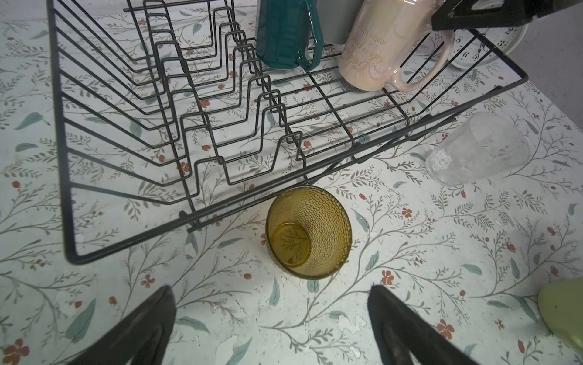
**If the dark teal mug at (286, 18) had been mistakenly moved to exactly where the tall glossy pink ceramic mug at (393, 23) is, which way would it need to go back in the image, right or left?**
Left.

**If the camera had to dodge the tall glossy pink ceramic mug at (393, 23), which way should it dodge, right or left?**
Left.

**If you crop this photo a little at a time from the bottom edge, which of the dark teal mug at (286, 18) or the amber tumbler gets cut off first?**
The amber tumbler.

